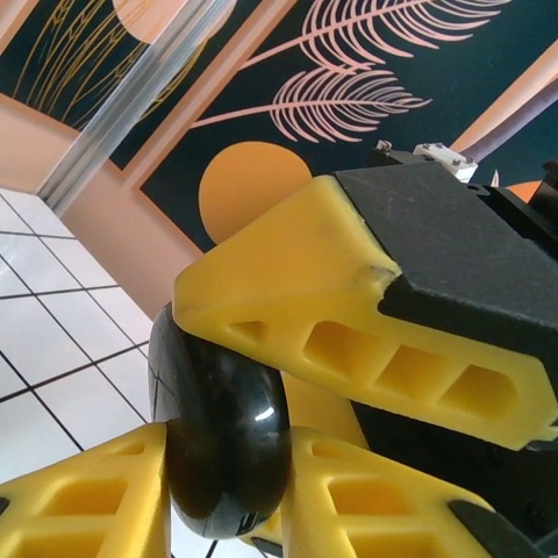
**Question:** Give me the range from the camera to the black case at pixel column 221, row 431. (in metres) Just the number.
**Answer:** 0.074

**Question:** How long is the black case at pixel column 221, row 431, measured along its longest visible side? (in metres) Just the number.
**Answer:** 0.035

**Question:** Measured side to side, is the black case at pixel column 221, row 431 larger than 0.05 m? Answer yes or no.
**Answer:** no

